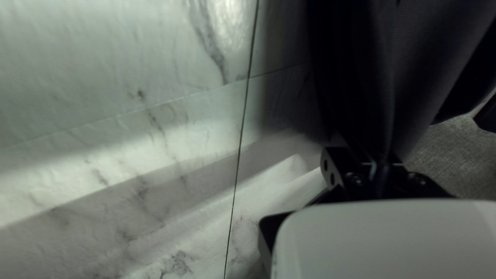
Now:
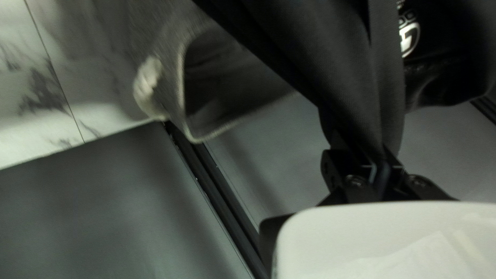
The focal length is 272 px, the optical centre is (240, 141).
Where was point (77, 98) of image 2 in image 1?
out of view
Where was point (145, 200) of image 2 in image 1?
out of view
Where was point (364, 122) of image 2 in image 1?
moved
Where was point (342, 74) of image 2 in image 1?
moved
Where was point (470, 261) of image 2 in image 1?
on the gripper
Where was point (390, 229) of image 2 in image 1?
on the gripper
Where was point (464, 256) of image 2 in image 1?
on the gripper
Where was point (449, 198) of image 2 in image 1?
on the gripper
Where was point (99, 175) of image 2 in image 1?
out of view
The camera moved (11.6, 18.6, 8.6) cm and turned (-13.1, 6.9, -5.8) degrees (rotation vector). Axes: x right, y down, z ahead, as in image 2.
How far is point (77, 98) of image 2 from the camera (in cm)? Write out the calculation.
Same point in image 1: out of view, so can't triangulate
Depth by eye ≈ 33.5 cm
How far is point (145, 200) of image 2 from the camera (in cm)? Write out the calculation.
Same point in image 1: out of view, so can't triangulate
Depth by eye ≈ 41.1 cm
